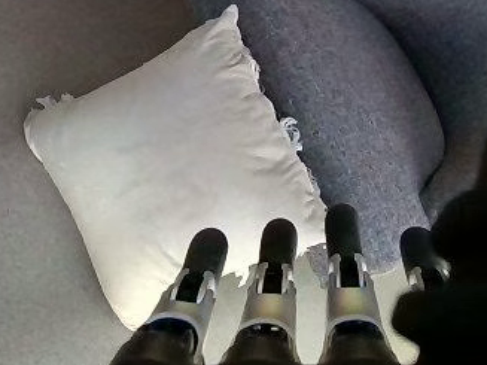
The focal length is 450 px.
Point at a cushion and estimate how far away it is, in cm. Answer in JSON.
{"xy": [164, 166], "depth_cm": 61.1}
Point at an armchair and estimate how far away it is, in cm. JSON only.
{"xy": [359, 54], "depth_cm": 85.2}
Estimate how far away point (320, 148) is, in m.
0.683
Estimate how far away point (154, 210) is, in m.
0.613
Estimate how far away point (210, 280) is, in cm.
11.5
